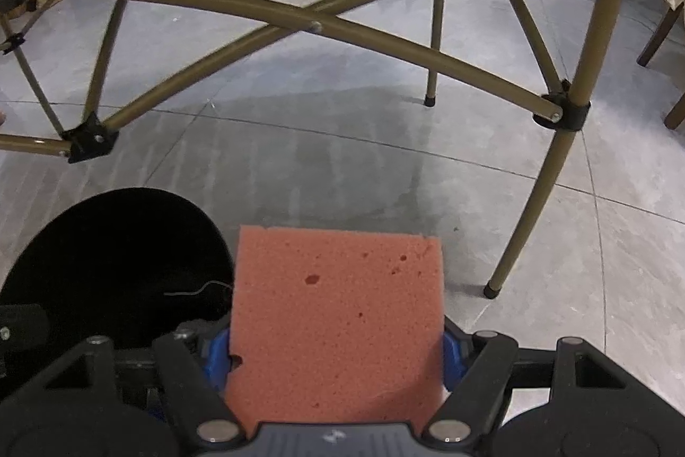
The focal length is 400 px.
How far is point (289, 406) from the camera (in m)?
0.104
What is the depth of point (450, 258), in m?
0.552
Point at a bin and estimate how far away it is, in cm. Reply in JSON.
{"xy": [112, 258], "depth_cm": 33.1}
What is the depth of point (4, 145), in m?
0.245
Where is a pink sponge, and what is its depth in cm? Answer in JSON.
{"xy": [340, 317], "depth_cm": 11.2}
